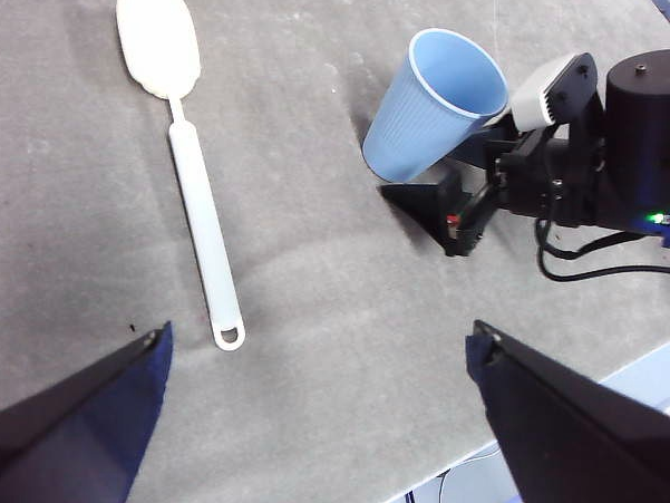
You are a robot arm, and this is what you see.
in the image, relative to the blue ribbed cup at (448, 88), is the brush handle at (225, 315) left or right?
left

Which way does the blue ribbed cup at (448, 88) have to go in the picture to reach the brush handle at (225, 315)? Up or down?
down

